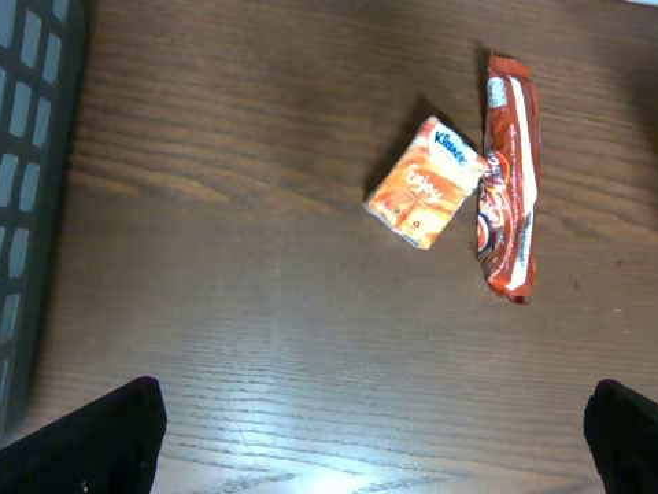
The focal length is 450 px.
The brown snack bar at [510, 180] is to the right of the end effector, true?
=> yes
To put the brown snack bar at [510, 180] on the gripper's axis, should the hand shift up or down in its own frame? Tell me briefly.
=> Go down.
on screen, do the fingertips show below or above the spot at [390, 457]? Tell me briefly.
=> The fingertips appear above the spot at [390, 457] in the photo.
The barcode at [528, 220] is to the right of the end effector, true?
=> yes
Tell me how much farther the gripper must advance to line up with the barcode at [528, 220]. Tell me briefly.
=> Around 210 millimetres to go.
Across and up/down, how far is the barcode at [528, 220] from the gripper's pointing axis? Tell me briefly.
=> Move 106 millimetres right and 44 millimetres down.
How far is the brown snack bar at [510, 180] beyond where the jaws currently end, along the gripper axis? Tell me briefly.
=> The brown snack bar at [510, 180]: 223 millimetres.
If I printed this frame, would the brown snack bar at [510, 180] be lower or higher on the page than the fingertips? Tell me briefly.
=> The brown snack bar at [510, 180] is higher in the frame.
